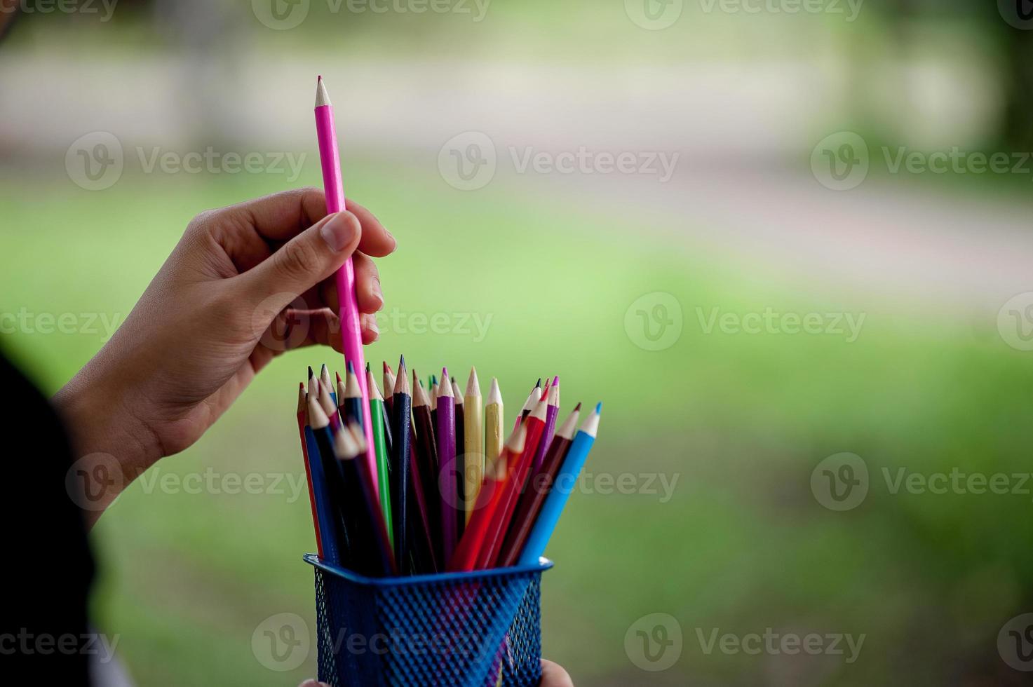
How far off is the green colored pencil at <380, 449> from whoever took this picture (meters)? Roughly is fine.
0.41 m.
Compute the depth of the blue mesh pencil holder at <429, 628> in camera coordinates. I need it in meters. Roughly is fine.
0.39 m.
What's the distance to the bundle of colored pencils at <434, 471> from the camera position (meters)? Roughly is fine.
0.42 m.
